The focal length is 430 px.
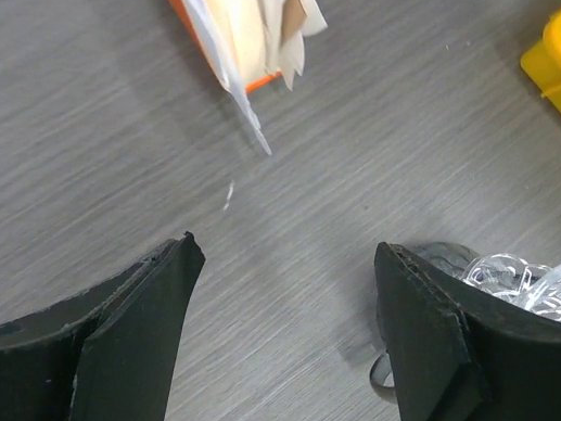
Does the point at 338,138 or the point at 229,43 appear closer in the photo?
the point at 229,43

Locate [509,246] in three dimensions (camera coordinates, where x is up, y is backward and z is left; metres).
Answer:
(-0.032, -0.370, -0.203)

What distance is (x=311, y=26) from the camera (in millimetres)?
264

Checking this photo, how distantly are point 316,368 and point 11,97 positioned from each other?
317mm

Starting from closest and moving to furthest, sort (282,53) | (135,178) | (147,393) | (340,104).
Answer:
(147,393)
(282,53)
(135,178)
(340,104)

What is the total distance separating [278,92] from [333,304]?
0.180 meters

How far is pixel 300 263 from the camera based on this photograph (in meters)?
0.347

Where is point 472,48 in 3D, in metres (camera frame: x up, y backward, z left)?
(0.148, -0.376, -0.175)

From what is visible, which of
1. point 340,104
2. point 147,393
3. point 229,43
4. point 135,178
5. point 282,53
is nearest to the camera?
point 147,393

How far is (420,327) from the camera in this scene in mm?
99

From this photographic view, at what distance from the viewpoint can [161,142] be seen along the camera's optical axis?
0.339 metres

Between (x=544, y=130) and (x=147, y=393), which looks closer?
(x=147, y=393)

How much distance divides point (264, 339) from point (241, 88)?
7.68 inches

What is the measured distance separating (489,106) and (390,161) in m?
0.109

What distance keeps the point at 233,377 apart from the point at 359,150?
0.688ft

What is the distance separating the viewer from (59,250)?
32.6 cm

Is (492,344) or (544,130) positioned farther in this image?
(544,130)

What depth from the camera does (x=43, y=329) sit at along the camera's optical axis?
0.249 ft

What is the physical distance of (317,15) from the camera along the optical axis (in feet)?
0.844

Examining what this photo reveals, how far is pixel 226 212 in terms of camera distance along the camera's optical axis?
13.47 inches

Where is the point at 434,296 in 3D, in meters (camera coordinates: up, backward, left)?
(-0.019, -0.093, -0.034)

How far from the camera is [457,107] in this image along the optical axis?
0.371 m

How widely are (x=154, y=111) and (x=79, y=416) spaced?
0.298 metres
